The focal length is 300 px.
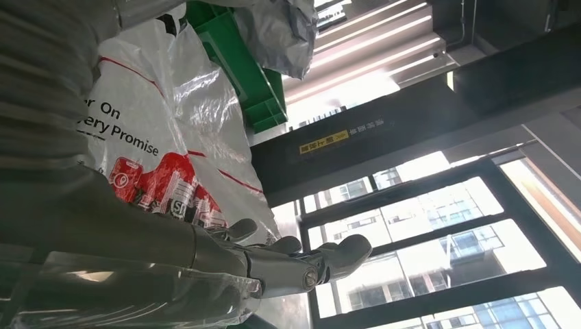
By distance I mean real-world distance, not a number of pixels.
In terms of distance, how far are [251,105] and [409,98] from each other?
34.9 centimetres

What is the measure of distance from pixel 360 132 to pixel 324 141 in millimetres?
61

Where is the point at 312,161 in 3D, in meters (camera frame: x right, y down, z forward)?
(0.038, -0.011, 0.485)

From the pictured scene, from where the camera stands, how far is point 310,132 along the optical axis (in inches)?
20.96

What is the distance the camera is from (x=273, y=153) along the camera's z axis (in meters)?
0.533

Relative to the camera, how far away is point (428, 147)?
425mm

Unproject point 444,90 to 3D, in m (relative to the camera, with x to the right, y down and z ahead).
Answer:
(0.236, -0.119, 0.447)

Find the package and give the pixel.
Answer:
[157, 137]

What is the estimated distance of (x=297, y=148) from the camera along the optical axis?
519 millimetres

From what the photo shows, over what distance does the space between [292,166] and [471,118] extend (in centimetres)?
27.2

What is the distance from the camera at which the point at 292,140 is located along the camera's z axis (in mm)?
537

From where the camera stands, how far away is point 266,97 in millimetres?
676

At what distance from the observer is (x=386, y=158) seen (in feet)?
1.446

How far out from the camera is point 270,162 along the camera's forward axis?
521mm
